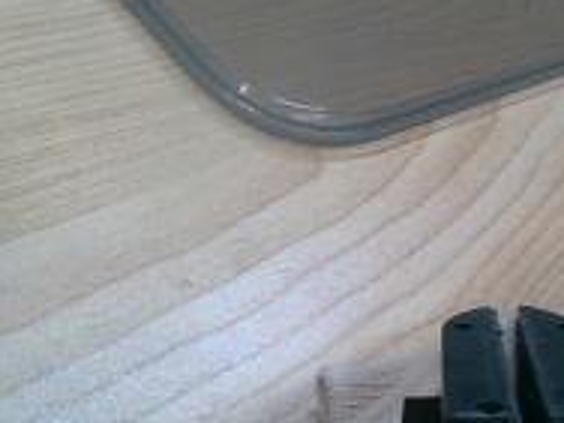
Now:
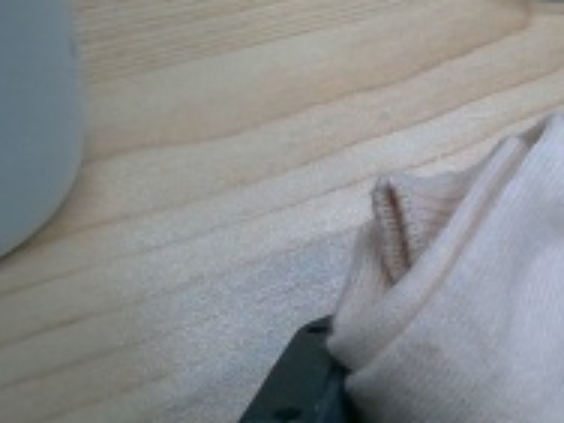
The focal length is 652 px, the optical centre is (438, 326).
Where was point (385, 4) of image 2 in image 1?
[178, 169]
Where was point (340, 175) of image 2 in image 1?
[146, 349]
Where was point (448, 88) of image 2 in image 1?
[248, 245]
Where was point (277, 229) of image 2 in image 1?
[83, 417]
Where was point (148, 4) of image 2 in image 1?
out of view
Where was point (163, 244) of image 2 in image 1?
out of view
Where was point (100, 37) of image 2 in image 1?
out of view
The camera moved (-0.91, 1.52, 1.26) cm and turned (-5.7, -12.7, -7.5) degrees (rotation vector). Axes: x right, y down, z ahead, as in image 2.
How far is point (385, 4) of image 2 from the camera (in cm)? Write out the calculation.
Match in image 1: (178, 169)
Lens distortion: small
With the camera's turn undone = (178, 169) rotated by (5.7, 12.7, 7.5) degrees = (354, 87)
Shift in y = 87 - 4 = 83 px
Pixels from centre = 87 - 326 = -239 px
Depth = (focal length * move down - pixels from centre * move ahead) / shift = (652 * 1.52 - (-239) * 1.26) / 83 = (991.04 - (-301.14)) / 83 = 1292.18 / 83 = 15.6 cm
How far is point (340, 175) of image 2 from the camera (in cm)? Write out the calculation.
Match in image 1: (146, 349)
Lens distortion: small
With the camera's turn undone = (146, 349) rotated by (5.7, 12.7, 7.5) degrees = (309, 258)
Shift in y = 258 - 175 = 83 px
Pixels from centre = 258 - 326 = -68 px
Depth = (focal length * move down - pixels from centre * move ahead) / shift = (652 * 1.52 - (-68) * 1.26) / 83 = (991.04 - (-85.68)) / 83 = 1076.72 / 83 = 13.0 cm
